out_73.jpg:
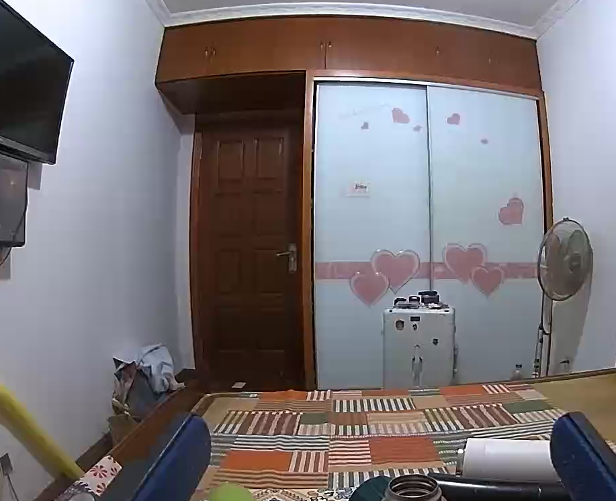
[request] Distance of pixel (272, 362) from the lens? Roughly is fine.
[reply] approx. 3.0 m
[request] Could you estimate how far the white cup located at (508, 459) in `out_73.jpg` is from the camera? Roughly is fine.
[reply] approx. 0.4 m
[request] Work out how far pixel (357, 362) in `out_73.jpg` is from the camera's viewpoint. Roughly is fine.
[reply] approx. 2.3 m
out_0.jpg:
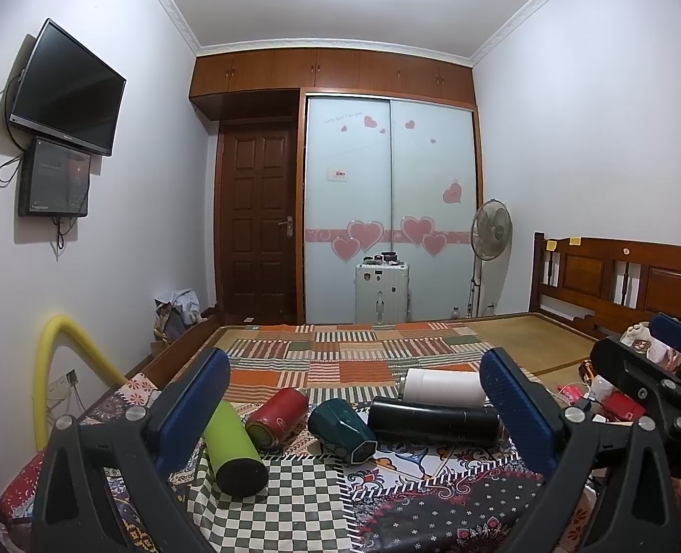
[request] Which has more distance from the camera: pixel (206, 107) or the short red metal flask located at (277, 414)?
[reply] pixel (206, 107)
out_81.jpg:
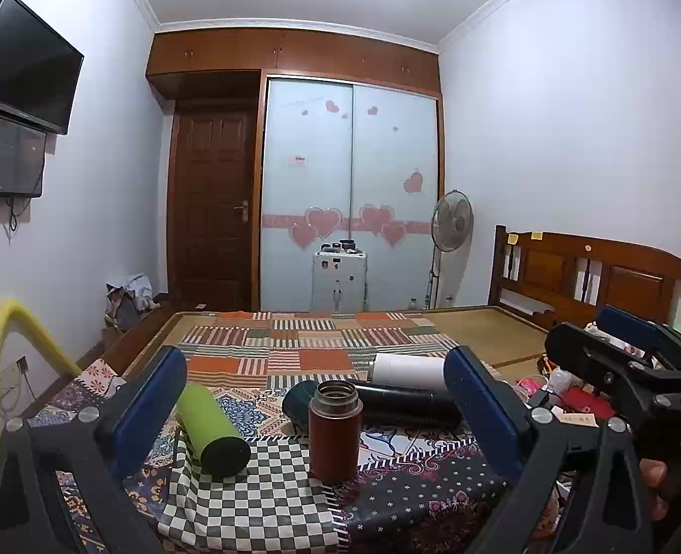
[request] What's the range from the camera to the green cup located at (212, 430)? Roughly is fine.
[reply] approx. 0.3 m
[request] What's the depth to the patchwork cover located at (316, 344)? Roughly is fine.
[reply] approx. 1.2 m
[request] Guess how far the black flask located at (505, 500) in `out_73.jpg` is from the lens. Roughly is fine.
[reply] approx. 0.3 m
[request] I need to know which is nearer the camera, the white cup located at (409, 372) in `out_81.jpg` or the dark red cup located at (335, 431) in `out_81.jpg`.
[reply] the dark red cup
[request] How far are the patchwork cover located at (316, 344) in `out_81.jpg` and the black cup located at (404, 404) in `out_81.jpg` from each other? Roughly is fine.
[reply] approx. 0.8 m
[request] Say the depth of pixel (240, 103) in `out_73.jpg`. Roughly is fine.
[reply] approx. 2.9 m
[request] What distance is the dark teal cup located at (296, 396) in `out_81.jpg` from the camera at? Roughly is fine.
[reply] approx. 0.4 m
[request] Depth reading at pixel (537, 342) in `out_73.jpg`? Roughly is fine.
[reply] approx. 2.2 m
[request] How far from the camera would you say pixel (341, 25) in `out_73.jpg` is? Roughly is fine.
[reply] approx. 2.4 m
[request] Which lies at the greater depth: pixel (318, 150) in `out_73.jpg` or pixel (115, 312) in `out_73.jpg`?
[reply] pixel (318, 150) in `out_73.jpg`
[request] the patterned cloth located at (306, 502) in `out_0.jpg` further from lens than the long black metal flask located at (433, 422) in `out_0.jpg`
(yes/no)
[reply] no
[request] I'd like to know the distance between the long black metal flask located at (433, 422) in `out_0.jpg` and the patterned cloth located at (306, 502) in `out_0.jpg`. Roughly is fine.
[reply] approx. 0.2 m
